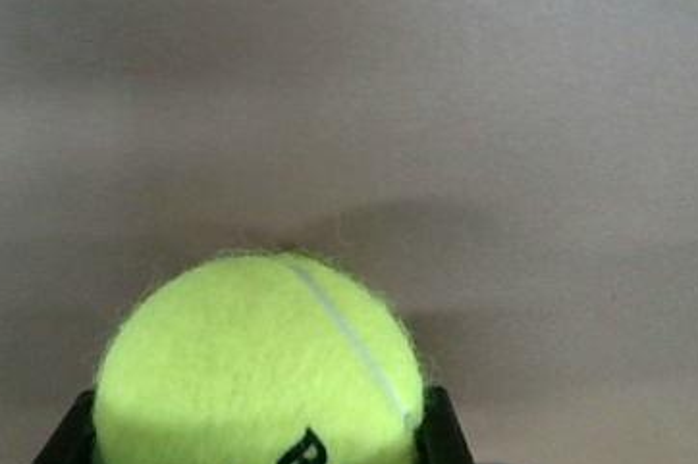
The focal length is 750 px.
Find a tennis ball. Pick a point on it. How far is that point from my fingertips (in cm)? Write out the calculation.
Where the fingertips would meet: pixel (263, 424), depth: about 16.4 cm
Tennis ball: pixel (259, 391), depth: about 12.2 cm
Forward = object depth - fingertip depth = 12.2 - 16.4 = -4.2 cm
Right of the fingertips: about 0.2 cm
Down from the fingertips: about -2.1 cm
Distance = sqrt(forward^2 + right^2 + down^2) = sqrt((-4.2)^2 + 0.2^2 + (-2.1)^2) = 4.7 cm
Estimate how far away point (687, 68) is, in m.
0.16
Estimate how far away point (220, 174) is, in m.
0.17
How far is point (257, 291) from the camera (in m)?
0.14
